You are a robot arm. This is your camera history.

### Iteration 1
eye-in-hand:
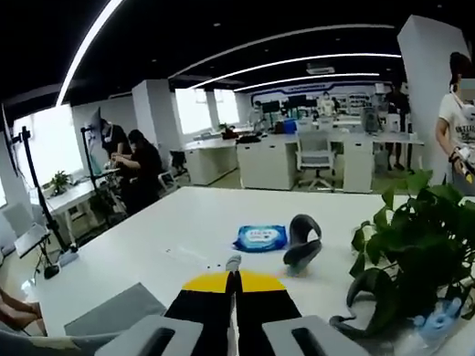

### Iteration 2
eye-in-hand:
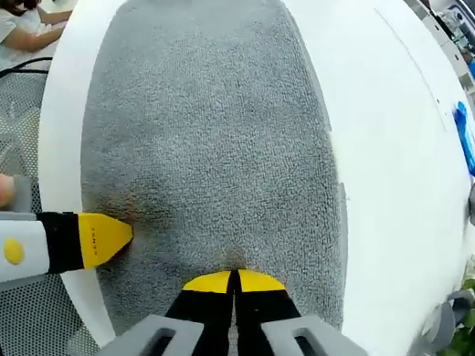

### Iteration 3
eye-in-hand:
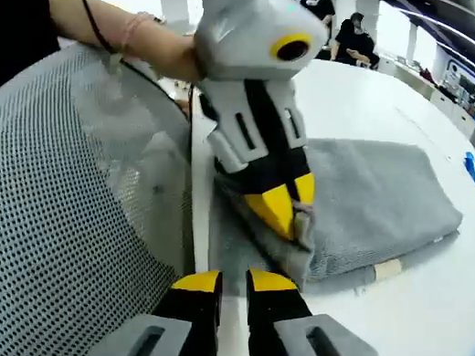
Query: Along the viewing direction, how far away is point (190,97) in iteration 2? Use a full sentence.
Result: The camera sees point (190,97) in iteration 2 at a depth of 12.9 cm.
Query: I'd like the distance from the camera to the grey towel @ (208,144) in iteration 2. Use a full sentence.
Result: The depth of the grey towel @ (208,144) in iteration 2 is 12.5 cm.
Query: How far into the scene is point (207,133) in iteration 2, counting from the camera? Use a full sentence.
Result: The depth of point (207,133) in iteration 2 is 12.6 cm.
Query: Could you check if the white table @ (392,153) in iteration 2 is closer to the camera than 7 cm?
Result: No
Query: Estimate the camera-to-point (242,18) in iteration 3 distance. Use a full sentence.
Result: The camera sees point (242,18) in iteration 3 at a depth of 7.5 cm.
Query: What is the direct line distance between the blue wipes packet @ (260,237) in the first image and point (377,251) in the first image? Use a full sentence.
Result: The distance from the blue wipes packet @ (260,237) in the first image to point (377,251) in the first image is 39.4 cm.
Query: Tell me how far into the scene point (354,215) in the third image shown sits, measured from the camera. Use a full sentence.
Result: Point (354,215) in the third image shown appears at a camera distance of 16.6 cm.
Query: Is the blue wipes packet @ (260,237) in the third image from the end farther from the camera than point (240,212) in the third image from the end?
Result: No
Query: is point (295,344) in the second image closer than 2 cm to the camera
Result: No
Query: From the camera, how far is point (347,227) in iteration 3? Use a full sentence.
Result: In camera coordinates, point (347,227) in iteration 3 has a depth of 15.8 cm.
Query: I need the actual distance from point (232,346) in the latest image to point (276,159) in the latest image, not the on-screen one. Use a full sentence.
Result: The estimated distance from point (276,159) in the latest image to point (232,346) in the latest image is 14.5 cm.
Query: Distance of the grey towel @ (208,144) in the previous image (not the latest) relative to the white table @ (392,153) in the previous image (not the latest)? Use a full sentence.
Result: Going straight from the white table @ (392,153) in the previous image (not the latest) to the grey towel @ (208,144) in the previous image (not the latest) covers 17.9 cm.
